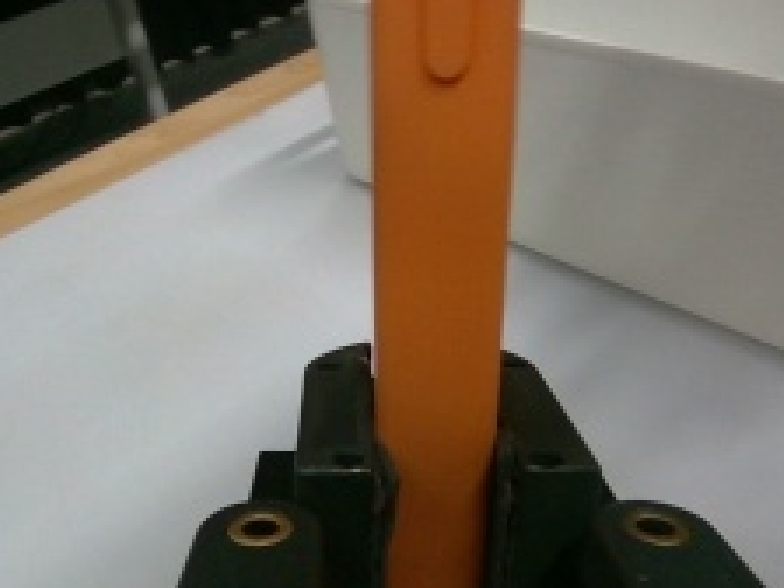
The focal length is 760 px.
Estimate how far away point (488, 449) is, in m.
0.084
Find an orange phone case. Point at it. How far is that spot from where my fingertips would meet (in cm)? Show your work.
Where the fingertips would meet: at (412, 430), depth ≈ 11.2 cm
Orange phone case: at (442, 5), depth ≈ 6.9 cm
Ahead = object depth − fingertip depth = 6.9 − 11.2 = -4.3 cm
Right of the fingertips ≈ -0.1 cm
Down from the fingertips ≈ -4.1 cm
Straight-line distance = √(ahead² + right² + down²) = √((-4.3)² + (-0.1)² + (-4.1)²) = 5.9 cm
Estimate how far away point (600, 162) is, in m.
0.265
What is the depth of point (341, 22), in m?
0.319
